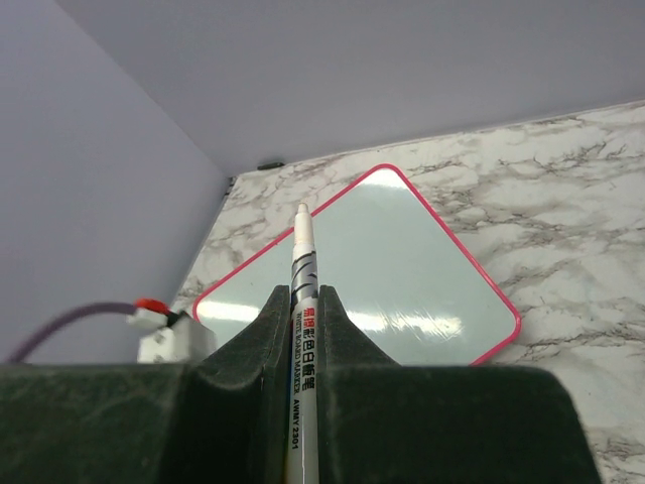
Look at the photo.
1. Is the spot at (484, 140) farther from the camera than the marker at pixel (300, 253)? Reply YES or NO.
YES.
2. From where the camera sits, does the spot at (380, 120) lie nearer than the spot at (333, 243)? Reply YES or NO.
NO.
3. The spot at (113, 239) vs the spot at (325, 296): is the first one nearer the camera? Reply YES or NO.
NO.
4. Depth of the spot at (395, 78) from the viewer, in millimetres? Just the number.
697
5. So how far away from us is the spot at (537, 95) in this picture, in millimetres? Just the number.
647
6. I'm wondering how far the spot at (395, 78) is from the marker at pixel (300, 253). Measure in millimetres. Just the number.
633
